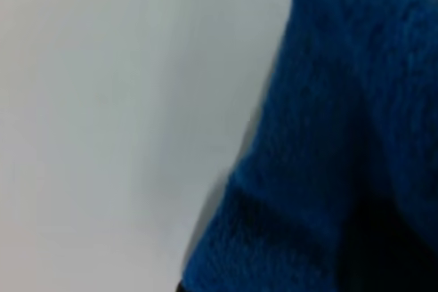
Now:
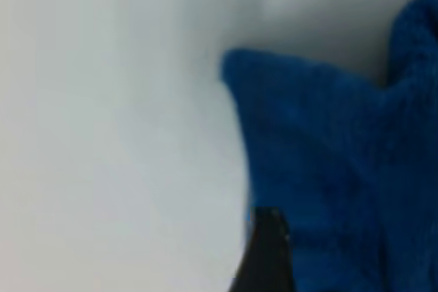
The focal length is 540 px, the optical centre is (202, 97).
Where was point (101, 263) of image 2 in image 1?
out of view
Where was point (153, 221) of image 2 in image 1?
out of view
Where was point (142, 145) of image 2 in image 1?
out of view
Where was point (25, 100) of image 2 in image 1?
out of view
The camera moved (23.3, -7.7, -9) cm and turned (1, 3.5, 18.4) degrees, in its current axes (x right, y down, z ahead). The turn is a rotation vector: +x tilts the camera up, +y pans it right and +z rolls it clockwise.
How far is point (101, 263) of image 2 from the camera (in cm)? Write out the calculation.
In image 1: out of view, so can't triangulate
Depth ≈ 21.9 cm
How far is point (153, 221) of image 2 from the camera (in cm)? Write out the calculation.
In image 1: out of view, so can't triangulate
Depth ≈ 21.0 cm
